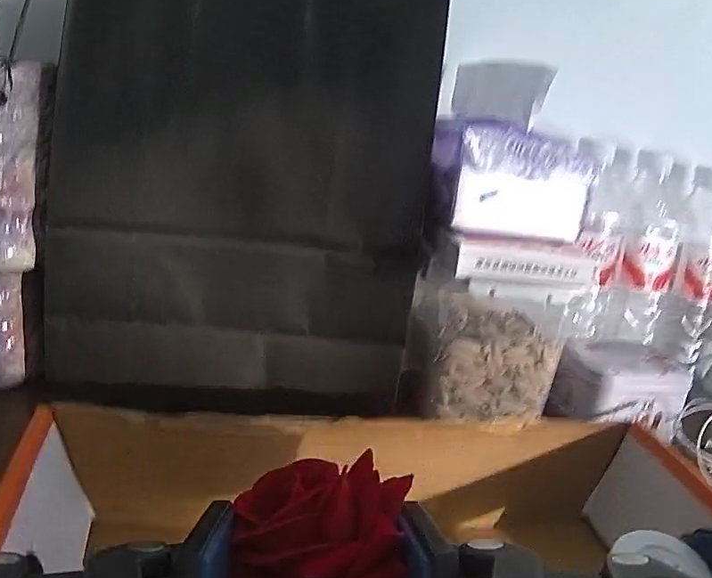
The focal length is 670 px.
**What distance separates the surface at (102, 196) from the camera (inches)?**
Looking through the camera, the surface at (102, 196) is about 16.5 inches away.

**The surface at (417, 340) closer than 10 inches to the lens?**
No

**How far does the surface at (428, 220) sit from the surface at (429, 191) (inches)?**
The segment joining the surface at (429, 191) and the surface at (428, 220) has a length of 0.8 inches.

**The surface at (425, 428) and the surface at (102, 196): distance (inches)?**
Measured point to point, the surface at (425, 428) and the surface at (102, 196) are 10.2 inches apart.

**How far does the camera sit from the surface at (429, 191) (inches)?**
Measured from the camera, the surface at (429, 191) is 17.4 inches away.

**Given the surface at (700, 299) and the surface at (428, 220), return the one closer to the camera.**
Of the two, the surface at (700, 299) and the surface at (428, 220), the one nearest the camera is the surface at (428, 220).

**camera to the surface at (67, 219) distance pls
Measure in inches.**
The z-distance from the camera to the surface at (67, 219) is 16.5 inches.

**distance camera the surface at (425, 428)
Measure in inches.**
Measured from the camera, the surface at (425, 428) is 13.2 inches away.

